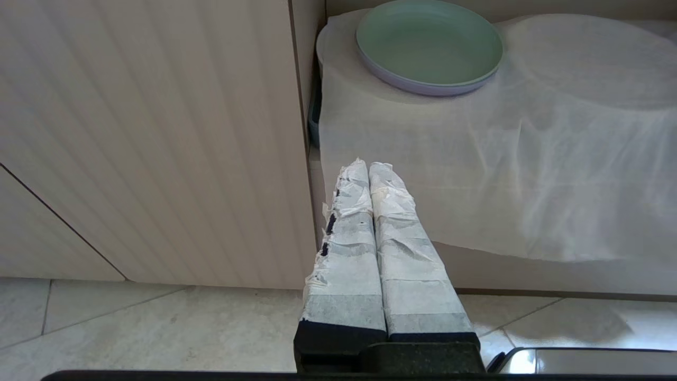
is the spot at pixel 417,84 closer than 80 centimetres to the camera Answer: Yes.
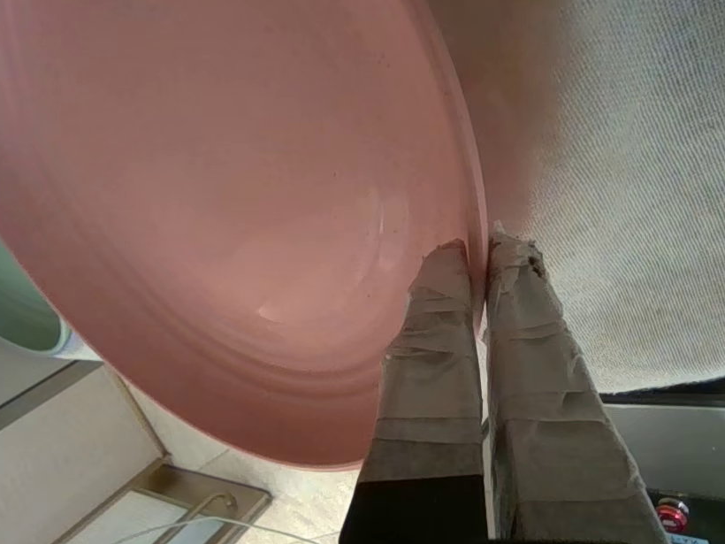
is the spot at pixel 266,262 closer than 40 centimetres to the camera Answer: Yes.
